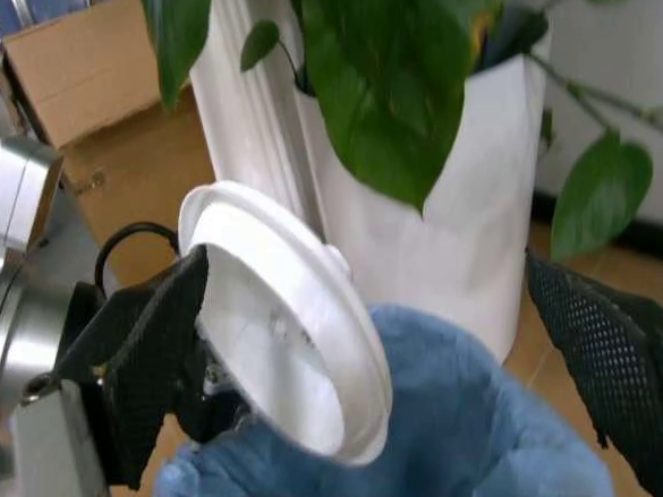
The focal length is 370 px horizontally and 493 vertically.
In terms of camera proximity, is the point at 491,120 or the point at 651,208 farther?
the point at 651,208

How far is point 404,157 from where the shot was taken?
1.206ft

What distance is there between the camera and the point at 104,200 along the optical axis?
2.830 ft

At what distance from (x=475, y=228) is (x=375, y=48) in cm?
26.7

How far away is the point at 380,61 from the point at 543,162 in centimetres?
70.1

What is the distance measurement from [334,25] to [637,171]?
286 mm

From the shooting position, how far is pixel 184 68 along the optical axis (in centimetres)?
33.0

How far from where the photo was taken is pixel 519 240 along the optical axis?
0.58m

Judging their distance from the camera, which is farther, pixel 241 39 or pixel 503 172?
pixel 241 39

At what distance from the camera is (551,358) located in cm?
65.8

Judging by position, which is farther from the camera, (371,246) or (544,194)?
(544,194)

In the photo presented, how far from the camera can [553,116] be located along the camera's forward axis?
2.640 ft

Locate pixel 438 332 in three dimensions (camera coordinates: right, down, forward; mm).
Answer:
(75, 45, 263)

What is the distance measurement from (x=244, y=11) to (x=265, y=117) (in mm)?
155

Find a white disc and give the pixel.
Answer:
[279,334]

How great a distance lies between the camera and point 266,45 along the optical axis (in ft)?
1.88

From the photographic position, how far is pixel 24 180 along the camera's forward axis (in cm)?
19.1

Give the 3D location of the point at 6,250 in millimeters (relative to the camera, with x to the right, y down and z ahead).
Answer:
(-174, 1, 193)
